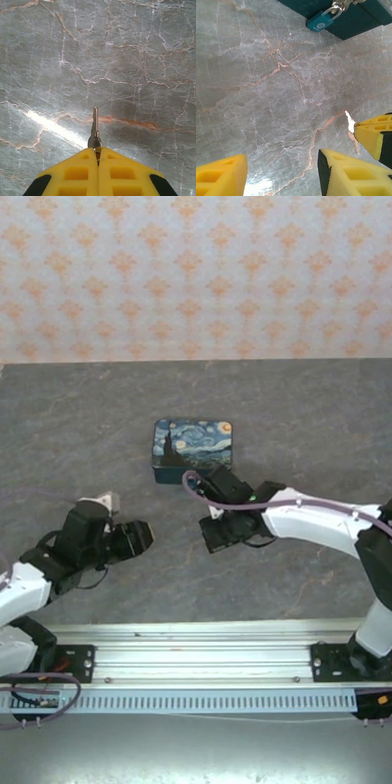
1. Please tell me the depth of the padlock at column 323, row 21 as seen from the camera.
[a] 12.7 in
[b] 20.5 in
[c] 7.9 in
c
2. The dark teal box at column 355, row 18 from the padlock at column 323, row 21, distance?
[a] 1.8 in
[b] 1.1 in
a
3. Depth check: is the surface at column 249, row 158 in front of the dark teal box at column 355, row 18 from the camera's point of view?
[a] No
[b] Yes
b
4. Give me the range from the camera to the surface at column 321, row 99.
[a] 2.4 in
[b] 8.6 in
[c] 4.6 in
b
5. Please tell me the depth of the surface at column 317, row 156 as seen from the camera.
[a] 14.1 in
[b] 8.0 in
b
